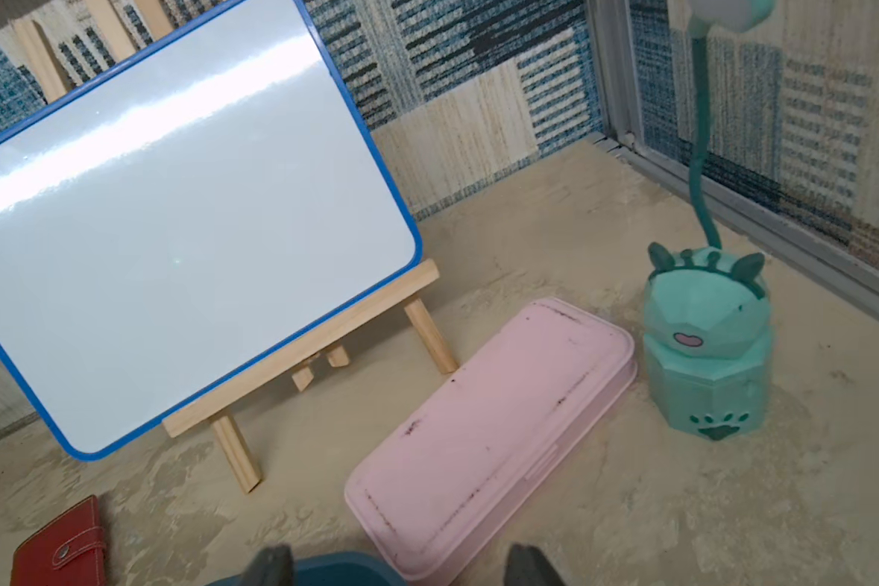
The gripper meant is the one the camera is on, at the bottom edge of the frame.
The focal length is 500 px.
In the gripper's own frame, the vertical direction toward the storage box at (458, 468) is down.
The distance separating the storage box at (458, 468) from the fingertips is 220 mm.
